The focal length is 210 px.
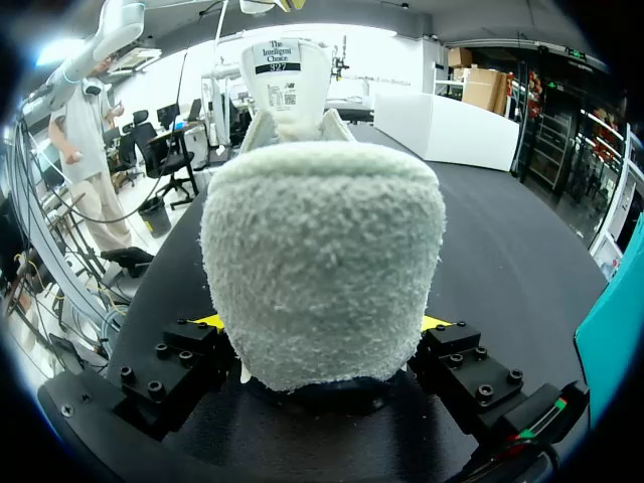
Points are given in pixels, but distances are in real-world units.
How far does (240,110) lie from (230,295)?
4234 millimetres

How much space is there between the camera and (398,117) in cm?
45.8

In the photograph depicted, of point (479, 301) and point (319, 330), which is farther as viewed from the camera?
point (479, 301)

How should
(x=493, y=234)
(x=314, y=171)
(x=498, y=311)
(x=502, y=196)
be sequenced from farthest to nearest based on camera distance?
1. (x=502, y=196)
2. (x=493, y=234)
3. (x=498, y=311)
4. (x=314, y=171)

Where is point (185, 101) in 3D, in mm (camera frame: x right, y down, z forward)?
(-2771, -2739, 2936)

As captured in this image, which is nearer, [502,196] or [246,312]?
[246,312]

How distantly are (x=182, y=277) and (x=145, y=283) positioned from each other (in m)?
0.047

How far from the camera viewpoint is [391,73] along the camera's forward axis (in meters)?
3.115

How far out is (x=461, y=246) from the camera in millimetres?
180

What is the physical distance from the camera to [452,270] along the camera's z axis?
0.157 m

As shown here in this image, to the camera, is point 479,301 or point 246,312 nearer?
point 246,312

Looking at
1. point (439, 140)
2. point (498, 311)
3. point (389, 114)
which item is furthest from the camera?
point (389, 114)

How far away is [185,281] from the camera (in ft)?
0.496

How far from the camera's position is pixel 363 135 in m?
0.543

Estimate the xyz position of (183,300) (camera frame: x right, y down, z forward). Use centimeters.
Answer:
(-11.0, 4.9, 13.6)

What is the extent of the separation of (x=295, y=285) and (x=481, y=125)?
0.517 metres

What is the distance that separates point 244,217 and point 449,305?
150 millimetres

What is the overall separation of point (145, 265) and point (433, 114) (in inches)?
43.73

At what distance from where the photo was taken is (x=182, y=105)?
295.9 cm

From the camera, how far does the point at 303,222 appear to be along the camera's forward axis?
0.140 feet

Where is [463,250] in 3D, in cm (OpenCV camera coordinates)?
(13.6, 1.2, 17.5)

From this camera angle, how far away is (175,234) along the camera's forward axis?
20.2cm

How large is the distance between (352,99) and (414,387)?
8.401 ft
